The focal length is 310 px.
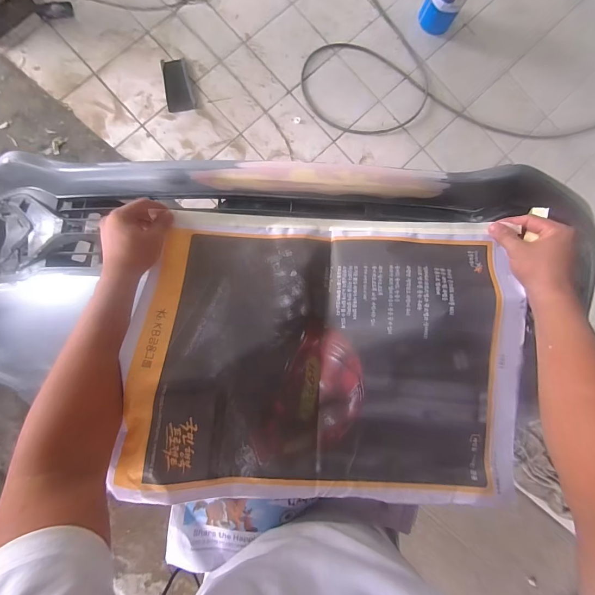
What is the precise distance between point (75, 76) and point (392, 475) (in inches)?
77.27

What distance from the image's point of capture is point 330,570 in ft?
1.026

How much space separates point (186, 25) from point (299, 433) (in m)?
1.885

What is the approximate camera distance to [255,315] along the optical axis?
437mm

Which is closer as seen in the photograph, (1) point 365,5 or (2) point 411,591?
(2) point 411,591

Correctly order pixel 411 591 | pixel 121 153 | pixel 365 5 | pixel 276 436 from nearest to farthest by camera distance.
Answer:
pixel 411 591 < pixel 276 436 < pixel 121 153 < pixel 365 5

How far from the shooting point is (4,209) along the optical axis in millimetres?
652

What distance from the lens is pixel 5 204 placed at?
641 mm

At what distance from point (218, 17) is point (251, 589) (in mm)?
2035

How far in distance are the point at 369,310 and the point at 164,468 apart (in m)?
0.331

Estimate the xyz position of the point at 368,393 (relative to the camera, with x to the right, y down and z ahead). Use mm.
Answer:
(100, 137, 445)

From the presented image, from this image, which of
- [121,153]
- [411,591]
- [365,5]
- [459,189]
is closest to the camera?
[411,591]

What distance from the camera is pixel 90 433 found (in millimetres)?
312

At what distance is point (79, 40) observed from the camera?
142.6 cm

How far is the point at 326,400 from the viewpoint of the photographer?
1.474 ft

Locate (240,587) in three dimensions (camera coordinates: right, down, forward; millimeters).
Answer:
(-53, 269, 289)

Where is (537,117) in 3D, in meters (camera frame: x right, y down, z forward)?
(1.256, -0.946, 1.635)

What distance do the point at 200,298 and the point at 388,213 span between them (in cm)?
35.0

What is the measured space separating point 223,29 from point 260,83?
0.321 meters

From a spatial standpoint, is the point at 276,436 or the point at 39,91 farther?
the point at 39,91

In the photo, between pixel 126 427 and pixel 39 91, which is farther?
pixel 39 91

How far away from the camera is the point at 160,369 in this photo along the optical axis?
376 mm

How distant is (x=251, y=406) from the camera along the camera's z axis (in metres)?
0.415
